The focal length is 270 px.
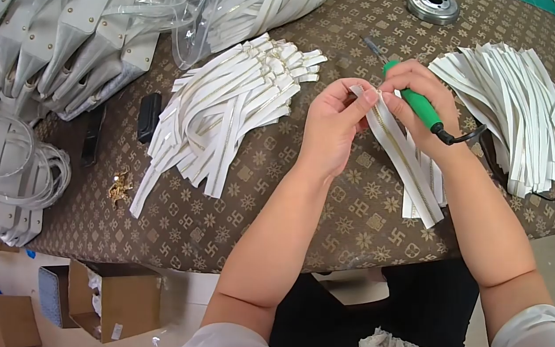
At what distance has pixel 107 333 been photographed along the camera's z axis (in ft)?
2.863

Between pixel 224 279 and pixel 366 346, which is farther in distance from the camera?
pixel 224 279

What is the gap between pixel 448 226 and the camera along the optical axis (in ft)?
1.056

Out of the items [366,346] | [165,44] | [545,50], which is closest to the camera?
[366,346]

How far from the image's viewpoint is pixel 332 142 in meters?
0.277

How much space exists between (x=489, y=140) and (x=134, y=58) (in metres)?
0.746

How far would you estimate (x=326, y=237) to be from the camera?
1.202 feet

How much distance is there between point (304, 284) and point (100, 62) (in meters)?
0.685

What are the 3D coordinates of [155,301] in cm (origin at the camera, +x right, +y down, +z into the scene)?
(-68.1, 66.9, 123.6)

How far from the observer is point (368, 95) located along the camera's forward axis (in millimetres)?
269

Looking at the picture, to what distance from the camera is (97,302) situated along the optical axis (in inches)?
41.91

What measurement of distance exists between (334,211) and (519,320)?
11.19 inches

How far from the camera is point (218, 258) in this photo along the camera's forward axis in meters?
0.402

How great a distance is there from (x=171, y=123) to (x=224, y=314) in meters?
0.343

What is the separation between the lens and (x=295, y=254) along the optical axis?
321 mm

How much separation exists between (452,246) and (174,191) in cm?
46.1

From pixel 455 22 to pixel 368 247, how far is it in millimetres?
486

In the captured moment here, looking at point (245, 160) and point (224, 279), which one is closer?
point (224, 279)

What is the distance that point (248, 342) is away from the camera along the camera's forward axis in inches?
9.70

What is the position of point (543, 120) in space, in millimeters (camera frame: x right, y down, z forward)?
(410, -92, 264)

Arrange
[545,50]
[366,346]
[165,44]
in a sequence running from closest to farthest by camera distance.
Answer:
[366,346]
[545,50]
[165,44]

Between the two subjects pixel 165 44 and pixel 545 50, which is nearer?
pixel 545 50

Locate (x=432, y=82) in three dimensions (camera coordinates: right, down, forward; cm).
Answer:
(15.8, -9.9, 23.9)
